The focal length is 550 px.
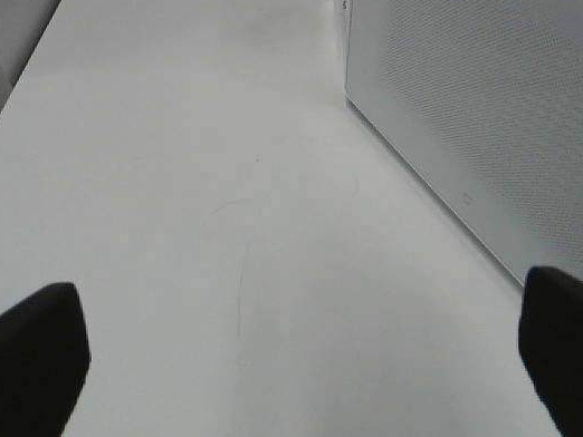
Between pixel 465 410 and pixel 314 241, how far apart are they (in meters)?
0.158

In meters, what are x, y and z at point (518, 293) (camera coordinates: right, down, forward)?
(0.162, 0.054, 0.395)

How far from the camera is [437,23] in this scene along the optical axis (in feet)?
1.191

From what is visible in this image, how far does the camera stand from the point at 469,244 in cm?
42.2

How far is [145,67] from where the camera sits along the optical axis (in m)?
0.579

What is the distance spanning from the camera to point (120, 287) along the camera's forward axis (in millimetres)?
411

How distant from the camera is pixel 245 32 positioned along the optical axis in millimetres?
613

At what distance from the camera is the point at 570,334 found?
0.103 metres

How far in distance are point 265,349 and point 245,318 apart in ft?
0.092

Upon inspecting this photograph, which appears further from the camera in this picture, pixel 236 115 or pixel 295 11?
pixel 295 11

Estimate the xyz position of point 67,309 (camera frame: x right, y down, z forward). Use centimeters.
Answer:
(-4.5, 1.8, 11.5)

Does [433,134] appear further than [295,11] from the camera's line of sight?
No

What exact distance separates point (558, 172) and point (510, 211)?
59mm

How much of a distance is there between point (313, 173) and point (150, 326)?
18.3cm

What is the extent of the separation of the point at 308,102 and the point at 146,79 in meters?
0.171

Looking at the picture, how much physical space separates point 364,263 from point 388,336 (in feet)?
0.197

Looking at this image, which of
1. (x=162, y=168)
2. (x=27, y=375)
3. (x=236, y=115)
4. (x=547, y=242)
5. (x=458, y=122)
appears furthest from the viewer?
(x=236, y=115)

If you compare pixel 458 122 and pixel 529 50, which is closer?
pixel 529 50

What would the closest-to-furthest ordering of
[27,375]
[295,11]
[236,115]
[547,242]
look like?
[27,375], [547,242], [236,115], [295,11]

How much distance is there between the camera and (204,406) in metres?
0.353

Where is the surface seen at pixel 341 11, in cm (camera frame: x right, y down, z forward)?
(5.8, -24.1, 63.1)

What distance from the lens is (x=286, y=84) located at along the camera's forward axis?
0.553 m

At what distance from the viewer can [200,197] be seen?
46.3 cm
